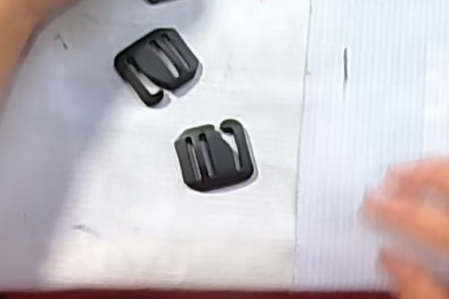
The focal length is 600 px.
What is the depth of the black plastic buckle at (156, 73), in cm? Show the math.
Opposite edges: (127, 84), (185, 41)
Actual size ≈ 3.6 cm
Size in the image = √((185 - 127)² + (84 - 41)²) = 72 px
Distance = focal length × actual size / size in the image = 600 × 3.6 / 72 = 30.0 cm
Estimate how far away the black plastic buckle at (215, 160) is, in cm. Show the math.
Opposite edges: (179, 166), (251, 149)
Actual size ≈ 3.6 cm
Size in the image = √((251 - 179)² + (166 - 149)²) = 74 px
Distance = focal length × actual size / size in the image = 600 × 3.6 / 74 = 29.2 cm
